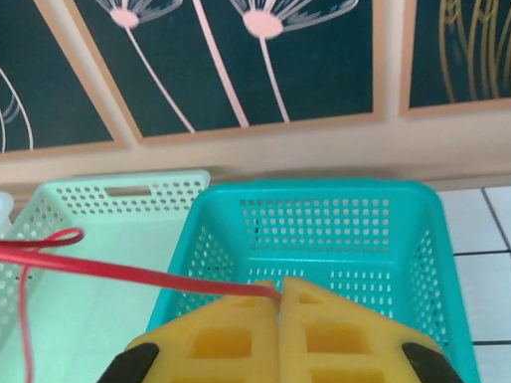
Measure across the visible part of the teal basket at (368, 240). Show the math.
Real span: about 27.2 cm
Edge pixels: (204, 192), (461, 293)
Apparent span = sqrt((461 - 204)^2 + (293 - 192)^2) = 276 px
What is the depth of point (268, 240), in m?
0.475
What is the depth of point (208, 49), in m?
0.440
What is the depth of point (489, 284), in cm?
42.4
